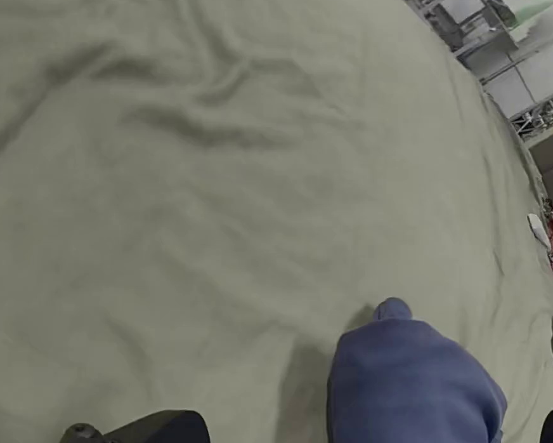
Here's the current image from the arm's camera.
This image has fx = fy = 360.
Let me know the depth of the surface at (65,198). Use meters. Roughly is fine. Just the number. 0.15
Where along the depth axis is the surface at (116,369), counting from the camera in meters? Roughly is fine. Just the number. 0.13
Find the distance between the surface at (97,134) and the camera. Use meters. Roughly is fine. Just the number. 0.17
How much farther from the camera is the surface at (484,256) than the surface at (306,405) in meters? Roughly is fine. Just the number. 0.23
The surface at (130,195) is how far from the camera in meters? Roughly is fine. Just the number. 0.17
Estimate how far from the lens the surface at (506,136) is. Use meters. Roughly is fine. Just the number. 0.86
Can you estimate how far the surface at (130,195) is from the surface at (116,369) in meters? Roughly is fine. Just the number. 0.08
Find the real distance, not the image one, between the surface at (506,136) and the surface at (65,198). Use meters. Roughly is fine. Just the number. 1.05
